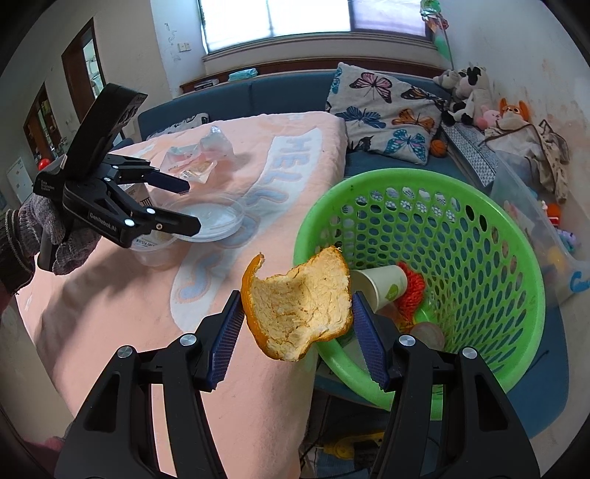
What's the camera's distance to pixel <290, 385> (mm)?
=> 136 mm
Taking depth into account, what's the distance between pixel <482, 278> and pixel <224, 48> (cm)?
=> 238.1 cm
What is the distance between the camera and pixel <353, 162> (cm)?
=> 91.3 cm
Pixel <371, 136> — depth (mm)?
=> 925 mm
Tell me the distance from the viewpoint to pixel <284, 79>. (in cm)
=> 104.3 cm
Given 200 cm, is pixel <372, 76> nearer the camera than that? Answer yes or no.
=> Yes
